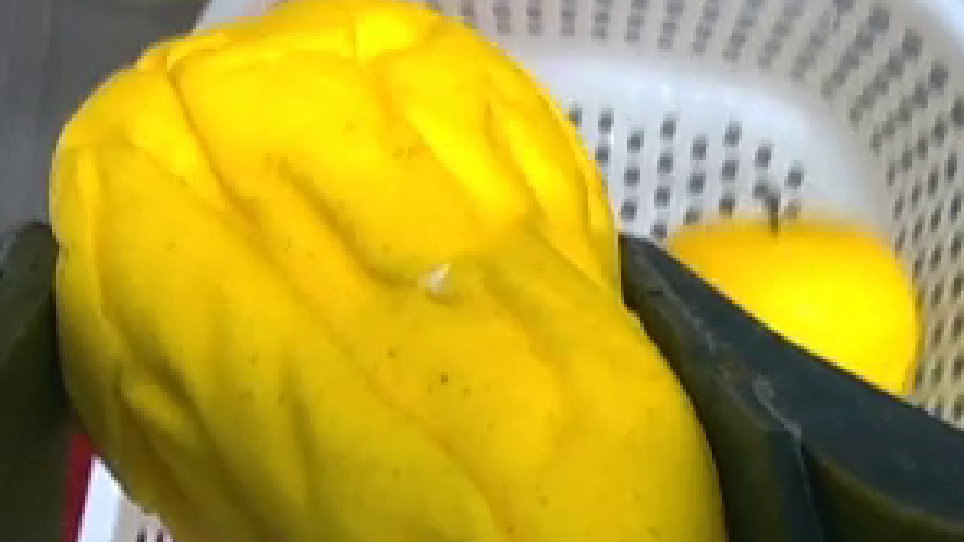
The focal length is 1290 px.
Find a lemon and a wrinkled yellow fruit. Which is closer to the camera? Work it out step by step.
Lemon: at (818, 282), depth ≈ 34.7 cm
Wrinkled yellow fruit: at (354, 354), depth ≈ 10.2 cm
Depths: 10.2 < 34.7
Closer to the camera: wrinkled yellow fruit
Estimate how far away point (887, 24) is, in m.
0.370
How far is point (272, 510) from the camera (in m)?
0.105
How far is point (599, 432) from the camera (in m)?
0.094
